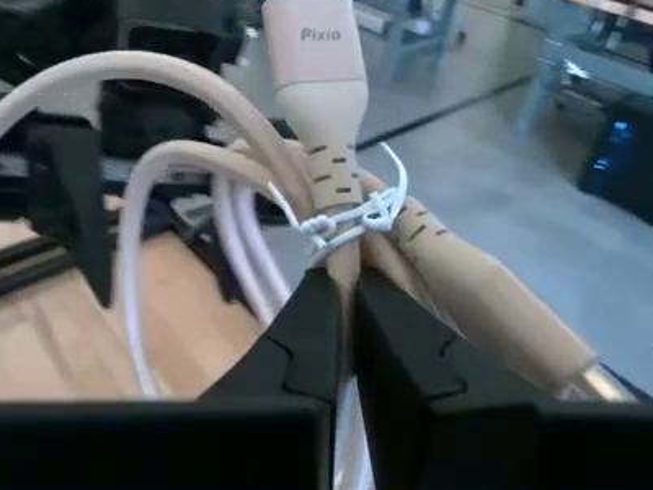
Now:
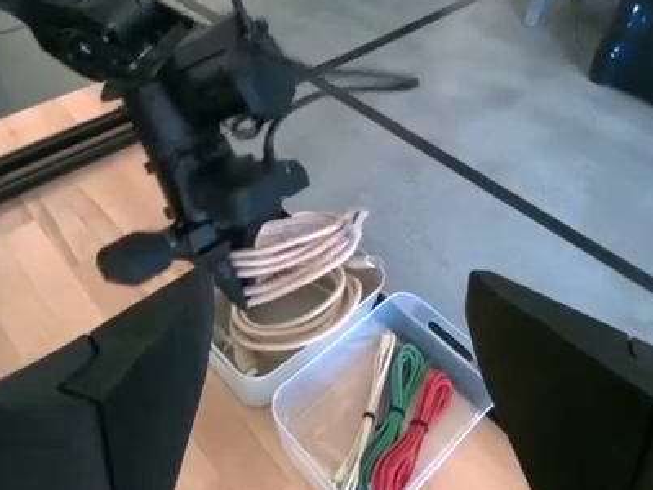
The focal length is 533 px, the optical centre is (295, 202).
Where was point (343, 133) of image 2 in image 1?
hidden
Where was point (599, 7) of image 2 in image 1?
[584, 120]
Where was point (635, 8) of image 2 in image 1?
[620, 125]
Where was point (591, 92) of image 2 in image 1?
[580, 201]
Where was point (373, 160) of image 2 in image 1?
hidden
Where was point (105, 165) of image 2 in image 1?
hidden
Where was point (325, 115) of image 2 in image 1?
hidden
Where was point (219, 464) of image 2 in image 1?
out of view
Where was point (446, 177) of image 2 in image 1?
hidden
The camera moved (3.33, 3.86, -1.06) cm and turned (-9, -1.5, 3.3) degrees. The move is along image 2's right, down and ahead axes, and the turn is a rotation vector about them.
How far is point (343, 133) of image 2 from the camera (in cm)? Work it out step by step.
Match in image 1: hidden, so can't triangulate
Depth ≈ 224.8 cm
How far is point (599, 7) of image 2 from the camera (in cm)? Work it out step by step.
Match in image 1: (584, 120)
Lens distortion: small
With the camera's turn undone = (584, 120) rotated by (9, 1.5, -3.3) degrees = (607, 11)
Disparity in x = 607 - 599 = 8 px, too small to triangulate
Depth ≈ 323.1 cm
